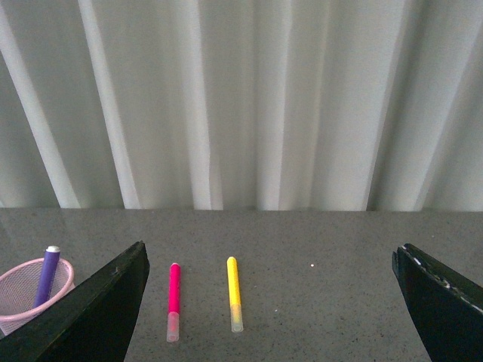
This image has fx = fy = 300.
Which is horizontally closer to the image's left edge, the purple pen at (53, 253) or the pink pen at (175, 271)?
[a] the pink pen
[b] the purple pen
Answer: [b]
If this photo were flipped horizontally, which side of the pink pen at (175, 271) would the purple pen at (53, 253) appear on, left or right?
[a] right
[b] left
Answer: [a]
